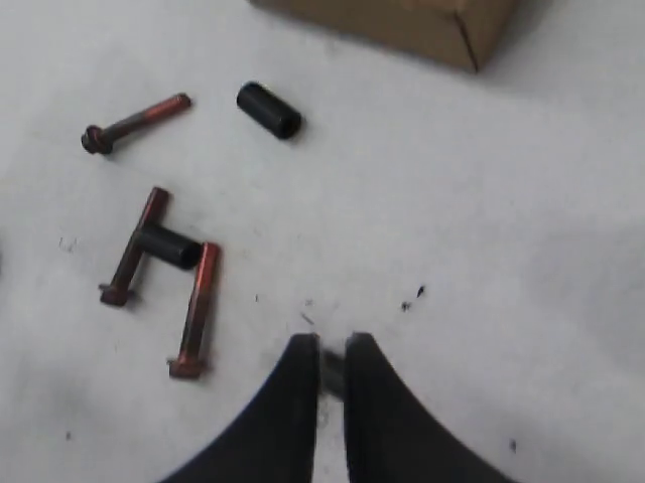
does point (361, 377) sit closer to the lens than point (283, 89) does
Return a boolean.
True
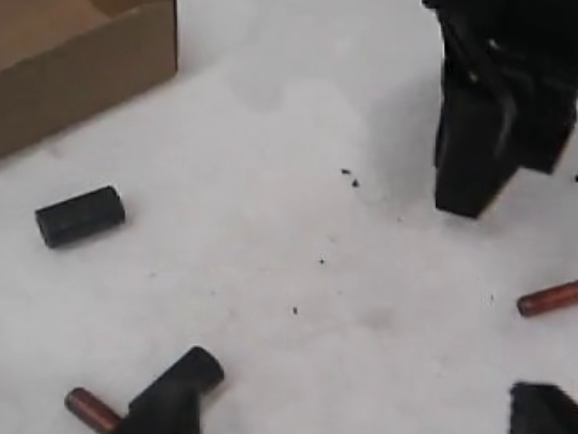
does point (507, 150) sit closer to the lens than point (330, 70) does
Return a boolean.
True
